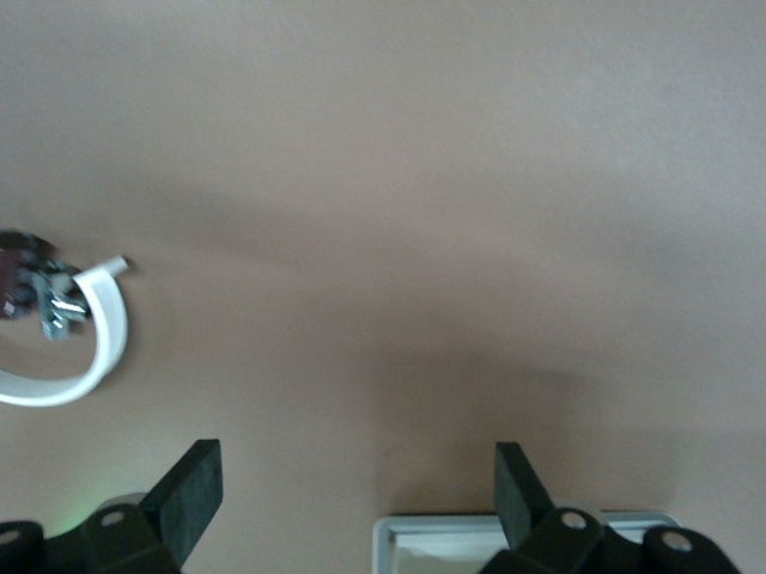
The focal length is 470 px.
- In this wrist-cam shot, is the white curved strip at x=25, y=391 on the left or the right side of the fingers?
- left
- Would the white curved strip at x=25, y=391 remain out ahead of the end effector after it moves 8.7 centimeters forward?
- yes
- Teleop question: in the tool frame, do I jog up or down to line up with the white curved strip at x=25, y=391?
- down
